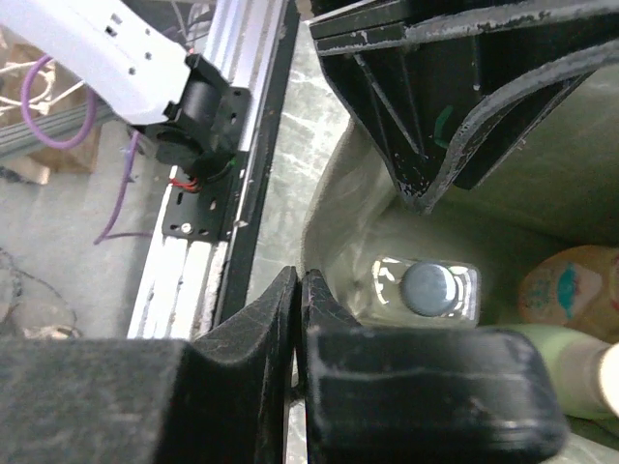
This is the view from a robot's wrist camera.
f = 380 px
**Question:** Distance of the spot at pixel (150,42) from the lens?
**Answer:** 280 millimetres

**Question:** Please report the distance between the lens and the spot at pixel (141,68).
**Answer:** 276 millimetres

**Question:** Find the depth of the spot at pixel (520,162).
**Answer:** 310 millimetres

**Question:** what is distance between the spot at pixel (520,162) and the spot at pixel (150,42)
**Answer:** 305 millimetres

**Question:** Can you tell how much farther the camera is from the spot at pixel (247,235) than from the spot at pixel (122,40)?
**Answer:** 185 millimetres

